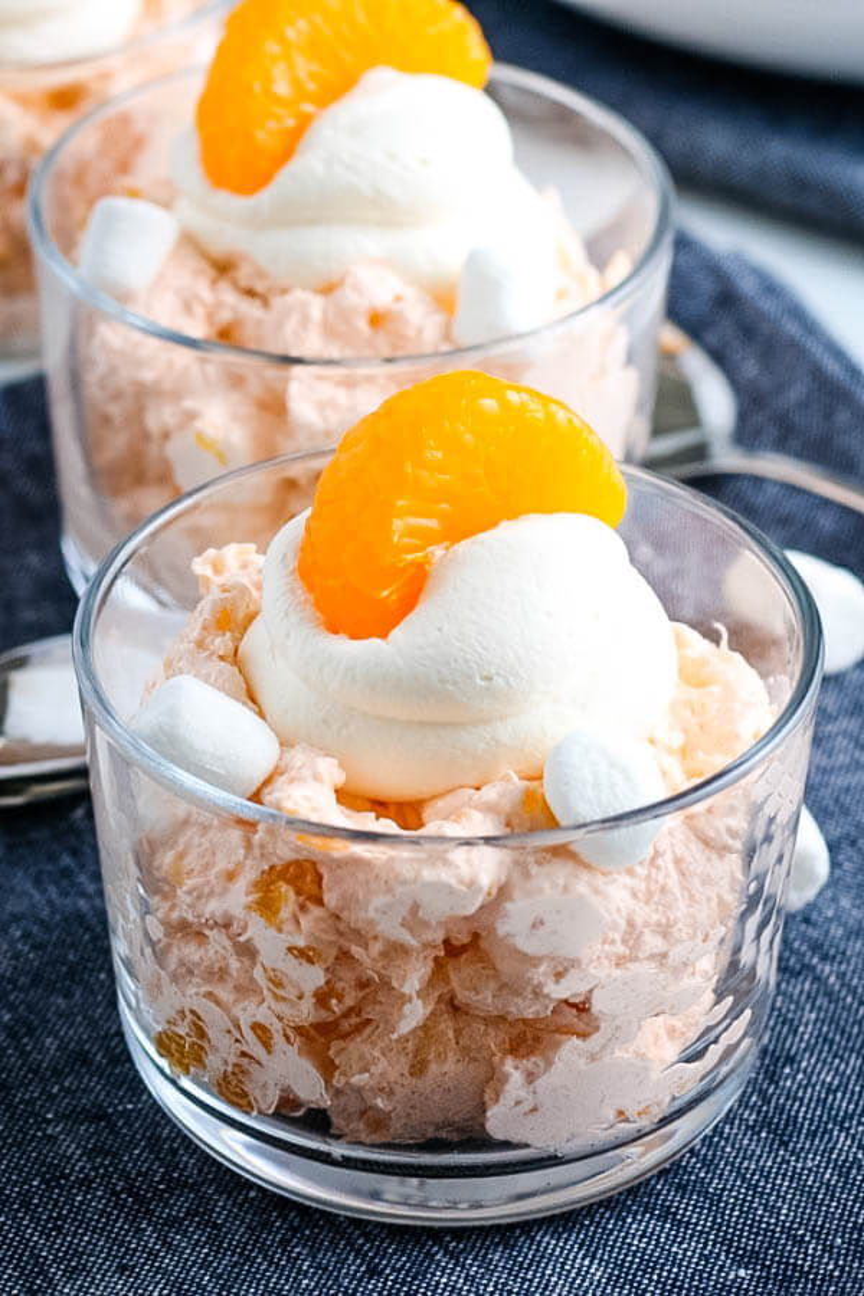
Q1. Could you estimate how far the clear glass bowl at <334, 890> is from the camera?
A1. Roughly 11.8 in

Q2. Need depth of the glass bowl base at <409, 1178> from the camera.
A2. Roughly 12.7 in

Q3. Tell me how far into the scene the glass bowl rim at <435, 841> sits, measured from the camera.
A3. Roughly 11.6 in

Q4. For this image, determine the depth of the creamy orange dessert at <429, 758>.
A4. Roughly 12.5 in

